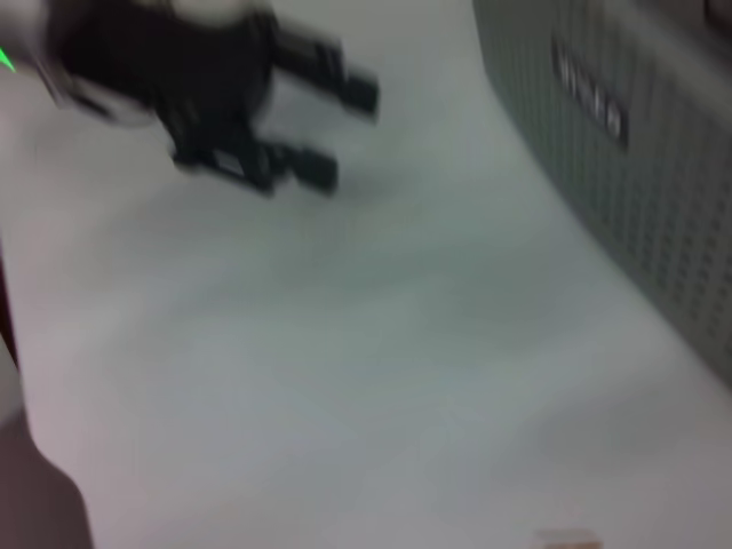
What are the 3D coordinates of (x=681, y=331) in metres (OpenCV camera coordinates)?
(0.138, 0.024, 0.313)

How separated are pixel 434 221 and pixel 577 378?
116 mm

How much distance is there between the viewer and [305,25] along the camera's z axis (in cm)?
48.9

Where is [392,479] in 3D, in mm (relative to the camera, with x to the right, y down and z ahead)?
(9, 94, 321)

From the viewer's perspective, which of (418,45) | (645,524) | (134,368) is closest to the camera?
(645,524)

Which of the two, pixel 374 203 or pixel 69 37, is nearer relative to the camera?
pixel 69 37

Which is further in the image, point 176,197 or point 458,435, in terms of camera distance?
point 176,197

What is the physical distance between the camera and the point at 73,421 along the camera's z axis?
378mm

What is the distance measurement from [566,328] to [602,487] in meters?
0.075

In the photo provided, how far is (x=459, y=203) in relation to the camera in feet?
1.262

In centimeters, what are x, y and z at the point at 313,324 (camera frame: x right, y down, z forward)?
(-3.2, 2.5, 37.1)

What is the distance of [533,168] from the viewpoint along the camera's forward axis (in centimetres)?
38.4

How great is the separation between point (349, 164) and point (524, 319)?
5.84 inches

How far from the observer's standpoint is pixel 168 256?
418mm

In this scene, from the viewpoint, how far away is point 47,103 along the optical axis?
1.680 feet

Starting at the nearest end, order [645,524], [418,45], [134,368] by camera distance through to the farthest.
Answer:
[645,524], [134,368], [418,45]

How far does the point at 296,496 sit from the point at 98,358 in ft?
0.483

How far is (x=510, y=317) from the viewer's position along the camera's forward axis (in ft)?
1.132

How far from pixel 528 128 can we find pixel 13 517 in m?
0.691

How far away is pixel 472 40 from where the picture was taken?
0.441 meters

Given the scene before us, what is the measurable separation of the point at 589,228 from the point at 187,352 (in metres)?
0.223

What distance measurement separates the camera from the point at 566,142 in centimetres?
32.3
